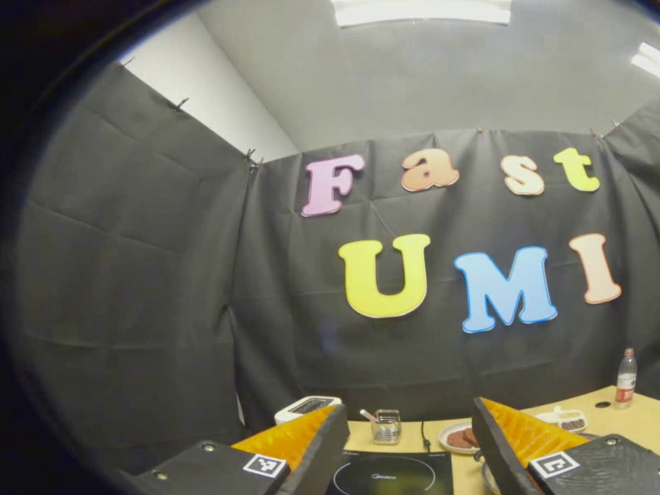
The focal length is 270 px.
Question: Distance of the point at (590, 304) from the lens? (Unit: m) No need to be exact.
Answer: 0.63 m

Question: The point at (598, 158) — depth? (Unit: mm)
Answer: 761 mm

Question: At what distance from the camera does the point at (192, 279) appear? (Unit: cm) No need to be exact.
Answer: 103 cm

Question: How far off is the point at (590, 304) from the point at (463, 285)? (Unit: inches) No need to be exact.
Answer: 22 in

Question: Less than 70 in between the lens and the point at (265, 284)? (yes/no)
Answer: Yes

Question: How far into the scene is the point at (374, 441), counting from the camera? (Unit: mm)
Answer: 615 mm

